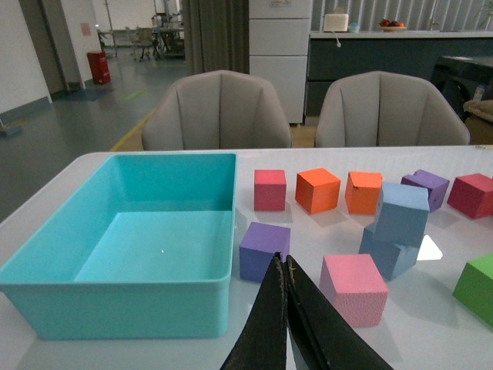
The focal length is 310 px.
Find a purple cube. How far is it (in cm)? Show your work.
Pixel: (437, 185)
Endpoints: (415, 172), (443, 199)
Span in the image = √((443 - 415)² + (199 - 172)²) = 39 px
True span ≈ 6.9 cm
Distance from the camera = focal length × true span / span in the image = 310 × 6.9 / 39 = 54.8 cm
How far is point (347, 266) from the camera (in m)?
0.368
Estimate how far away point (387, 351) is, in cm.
34.2
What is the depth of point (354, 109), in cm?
101.0
